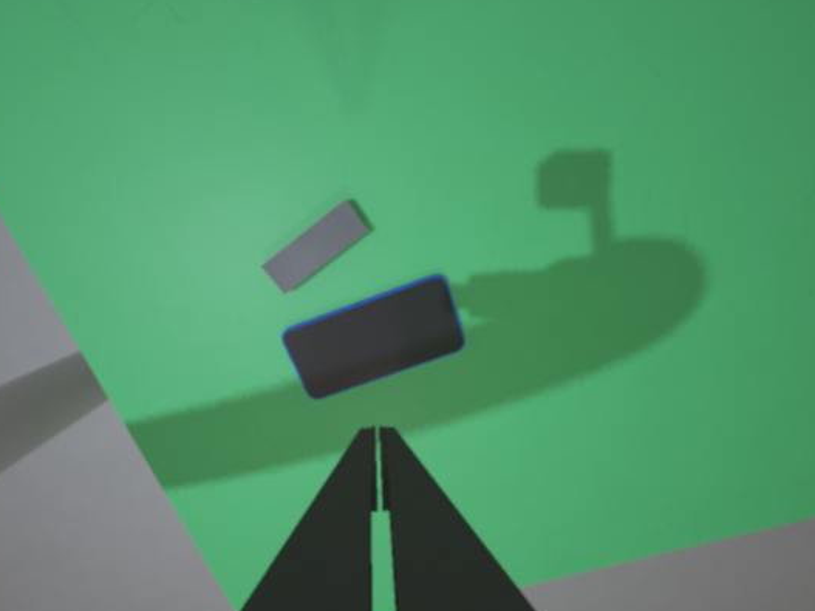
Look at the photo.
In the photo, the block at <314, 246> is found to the left of the gripper.
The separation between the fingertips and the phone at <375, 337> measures 7.3 in.
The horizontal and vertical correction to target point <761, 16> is 11.0 in to the right and 8.5 in up.
